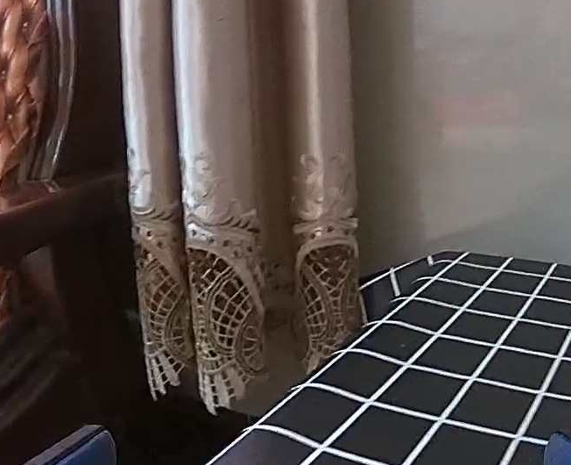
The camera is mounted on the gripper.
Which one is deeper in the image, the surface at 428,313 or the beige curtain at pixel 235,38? the beige curtain at pixel 235,38
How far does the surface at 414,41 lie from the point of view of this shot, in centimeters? 58.2 centimeters
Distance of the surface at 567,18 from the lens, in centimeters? 50.1 centimeters
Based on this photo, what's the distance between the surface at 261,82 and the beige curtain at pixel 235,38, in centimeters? 5.1 centimeters
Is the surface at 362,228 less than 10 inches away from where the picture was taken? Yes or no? no
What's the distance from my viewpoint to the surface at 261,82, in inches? 22.0 inches
